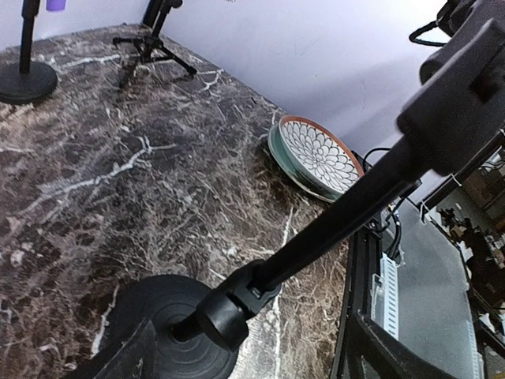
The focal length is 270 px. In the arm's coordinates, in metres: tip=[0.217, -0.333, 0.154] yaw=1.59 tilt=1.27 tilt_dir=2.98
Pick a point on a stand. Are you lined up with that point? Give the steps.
Stand: at (28, 82)
Going straight down, the gripper lands at: (247, 336)
Gap right in the image ≈ -0.281 m
Gap up in the image ≈ 0.276 m
Image right, in the arm's axes = (cos(yaw), sin(yaw)) = (cos(1.59), sin(1.59)) = (-0.019, 1.000)
Image up, in the arm's axes = (-sin(yaw), cos(yaw)) = (-1.000, -0.019)
Move = gap right × image right + gap up × image up = -0.281 × (-0.019, 1.000) + 0.276 × (-1.000, -0.019) = (-0.271, -0.286) m
New position = tip + move = (0.217, -0.333) + (-0.271, -0.286) = (-0.054, -0.619) m
Length of the move = √((-0.271)² + (-0.286)²) = 0.394 m
Lined up (within 0.02 m)? 0.394 ≥ 0.02, so no
